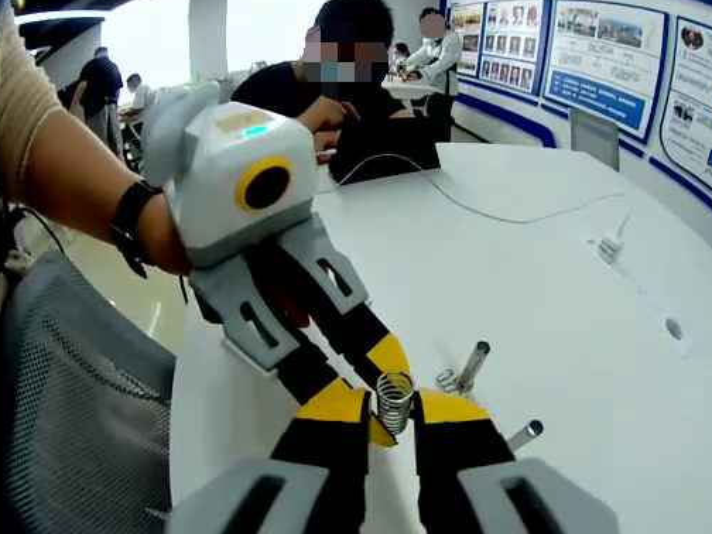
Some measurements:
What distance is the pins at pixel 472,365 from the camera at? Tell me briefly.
202 mm from the camera.
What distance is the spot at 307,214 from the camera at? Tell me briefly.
168 mm from the camera.
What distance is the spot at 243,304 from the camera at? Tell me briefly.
138 mm from the camera.
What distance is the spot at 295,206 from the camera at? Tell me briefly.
149 mm from the camera.
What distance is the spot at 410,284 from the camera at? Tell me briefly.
326 mm from the camera.
